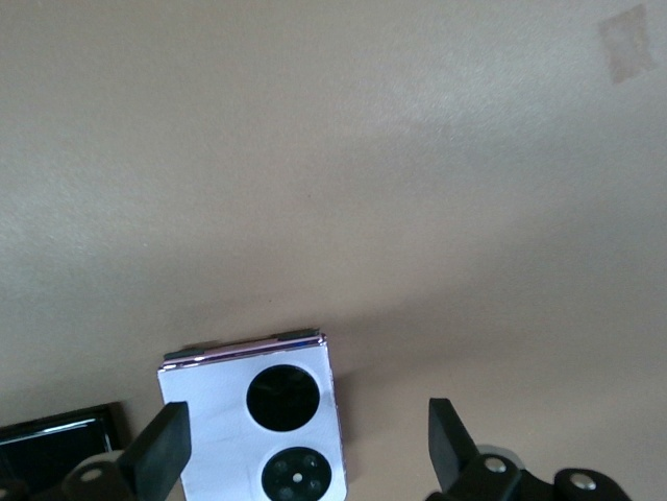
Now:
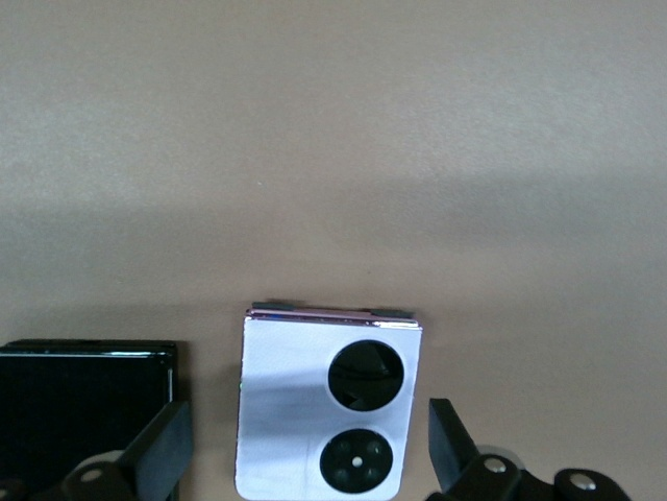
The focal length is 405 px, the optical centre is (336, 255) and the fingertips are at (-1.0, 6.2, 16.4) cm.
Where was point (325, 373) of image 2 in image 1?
[244, 404]
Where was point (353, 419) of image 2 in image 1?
[283, 439]
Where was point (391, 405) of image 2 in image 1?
[314, 419]
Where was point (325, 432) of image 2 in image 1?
[260, 457]
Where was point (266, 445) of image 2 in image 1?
[208, 480]
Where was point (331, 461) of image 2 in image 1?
[273, 483]
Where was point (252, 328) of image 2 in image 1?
[166, 379]
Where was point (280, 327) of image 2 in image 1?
[191, 372]
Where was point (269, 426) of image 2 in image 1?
[206, 463]
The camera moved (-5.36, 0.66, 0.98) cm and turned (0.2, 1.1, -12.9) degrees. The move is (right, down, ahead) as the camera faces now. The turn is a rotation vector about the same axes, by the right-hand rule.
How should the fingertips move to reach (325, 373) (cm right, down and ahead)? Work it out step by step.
Same point in image 1: (244, 404)
Lens distortion: small
With the camera's turn undone = (244, 404) rotated by (-0.2, -1.1, 12.9) degrees = (204, 381)
Parallax in x = 204 - 325 = -121 px
Pixels from centre = 204 - 336 = -132 px
Depth = (focal length · move right - pixels from centre · move ahead) / parallax = (405 · (-5.36) - (-132) · 0.98) / (-121) = (-2170.8 - (-129.36)) / (-121) = -2041.44 / (-121) = 16.9 cm
Right of the camera = (x - centre x) · depth / focal length = (325 - 336) · 16.9 / 405 = -0.5 cm
Down from the camera = (y - centre y) · depth / focal length = (373 - 255) · 16.9 / 405 = 4.9 cm
Offset = (right, down, depth) - fingertips = (-0.5, 4.9, 16.9) - (-1.0, 6.2, 16.4) = (0.5, -1.3, 0.5) cm
If I closed now, would that point be between the fingertips? maybe
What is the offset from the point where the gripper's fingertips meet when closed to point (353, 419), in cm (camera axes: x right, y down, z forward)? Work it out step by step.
Same point in image 1: (283, 439)
Lens distortion: small
With the camera's turn undone = (283, 439) rotated by (-0.2, -1.1, 12.9) degrees = (235, 424)
Parallax in x = 235 - 353 = -118 px
Pixels from centre = 235 - 336 = -101 px
Depth = (focal length · move right - pixels from centre · move ahead) / parallax = (405 · (-5.36) - (-101) · 0.98) / (-118) = (-2170.8 - (-98.98)) / (-118) = -2071.82 / (-118) = 17.6 cm
Right of the camera = (x - centre x) · depth / focal length = (353 - 336) · 17.6 / 405 = 0.7 cm
Down from the camera = (y - centre y) · depth / focal length = (419 - 255) · 17.6 / 405 = 7.1 cm
Offset = (right, down, depth) - fingertips = (0.7, 7.1, 17.6) - (-1.0, 6.2, 16.4) = (1.7, 0.9, 1.2) cm
If I closed now, would that point be between the fingertips? maybe
